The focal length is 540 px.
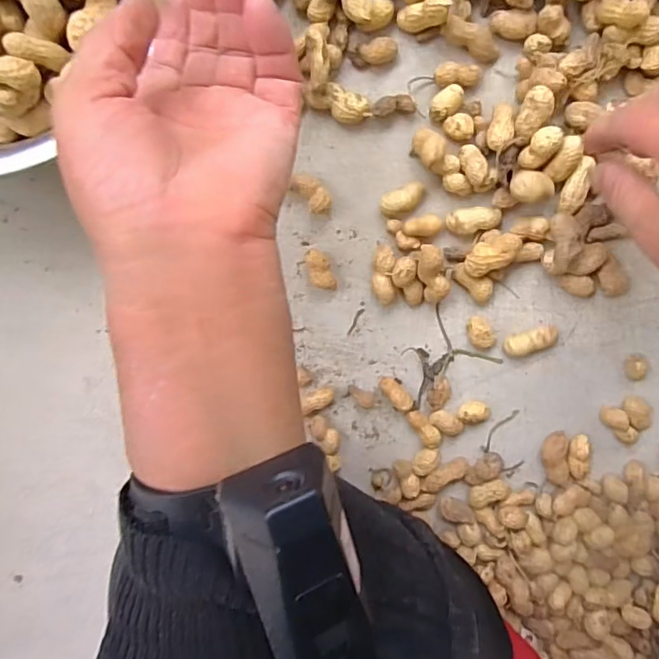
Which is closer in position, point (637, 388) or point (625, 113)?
point (625, 113)

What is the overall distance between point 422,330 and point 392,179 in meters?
0.100

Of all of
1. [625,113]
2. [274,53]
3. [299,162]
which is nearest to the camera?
[274,53]

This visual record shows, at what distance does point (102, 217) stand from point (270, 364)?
0.226 feet

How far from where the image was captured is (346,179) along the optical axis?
1.123 ft

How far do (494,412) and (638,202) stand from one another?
0.570ft

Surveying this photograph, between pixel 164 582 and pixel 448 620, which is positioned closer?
pixel 164 582

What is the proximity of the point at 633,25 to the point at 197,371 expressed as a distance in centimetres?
29.5

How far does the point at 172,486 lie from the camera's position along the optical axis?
185 millimetres

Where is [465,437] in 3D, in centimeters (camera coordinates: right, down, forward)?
(9.4, 7.4, 36.6)

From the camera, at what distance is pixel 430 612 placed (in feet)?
0.895

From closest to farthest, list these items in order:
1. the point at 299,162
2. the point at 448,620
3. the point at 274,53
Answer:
the point at 274,53 → the point at 448,620 → the point at 299,162

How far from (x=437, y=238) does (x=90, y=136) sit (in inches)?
8.68

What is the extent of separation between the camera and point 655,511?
1.139 feet

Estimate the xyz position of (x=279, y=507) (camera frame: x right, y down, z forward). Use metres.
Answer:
(-0.013, 0.047, 0.147)

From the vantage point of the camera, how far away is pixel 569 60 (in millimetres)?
297

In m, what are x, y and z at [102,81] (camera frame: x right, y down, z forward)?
(-0.074, -0.082, 0.185)

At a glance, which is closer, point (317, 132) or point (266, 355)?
point (266, 355)

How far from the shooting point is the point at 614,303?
0.339 m

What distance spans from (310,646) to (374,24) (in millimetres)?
313

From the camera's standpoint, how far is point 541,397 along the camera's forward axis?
14.04 inches

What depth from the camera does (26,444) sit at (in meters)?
0.398

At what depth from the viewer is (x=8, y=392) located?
15.61 inches
